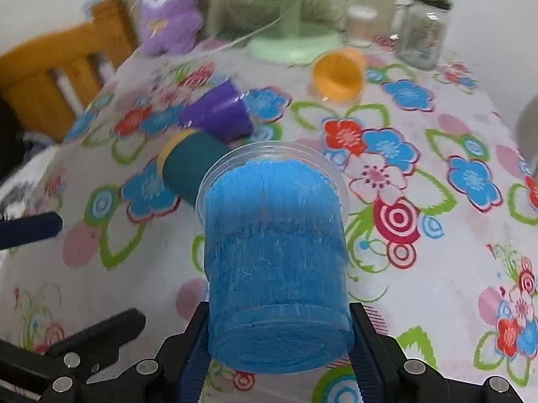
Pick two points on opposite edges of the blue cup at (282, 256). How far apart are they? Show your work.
True span ≈ 5.4 cm
Edges: (204, 261), (347, 253)
Span in the image = √((347 - 204)² + (261 - 253)²) = 143 px
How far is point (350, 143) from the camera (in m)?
0.329
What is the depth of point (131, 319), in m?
0.123
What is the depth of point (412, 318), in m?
0.227
